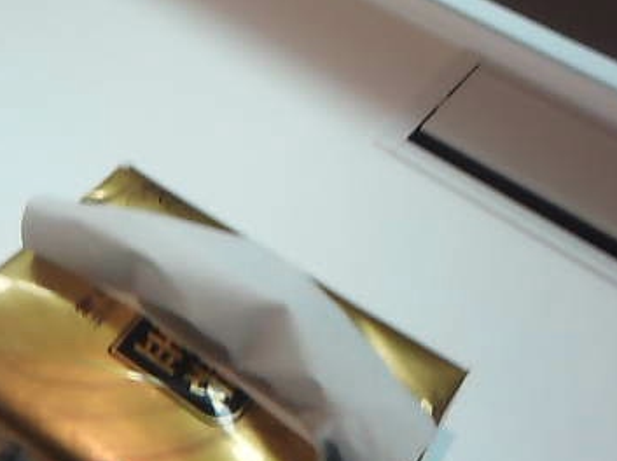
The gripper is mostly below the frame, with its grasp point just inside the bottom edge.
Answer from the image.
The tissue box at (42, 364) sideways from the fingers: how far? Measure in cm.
5.0 left
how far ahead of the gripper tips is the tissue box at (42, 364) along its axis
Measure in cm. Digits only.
9.1
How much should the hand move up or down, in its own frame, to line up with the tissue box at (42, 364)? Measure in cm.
8.2 down
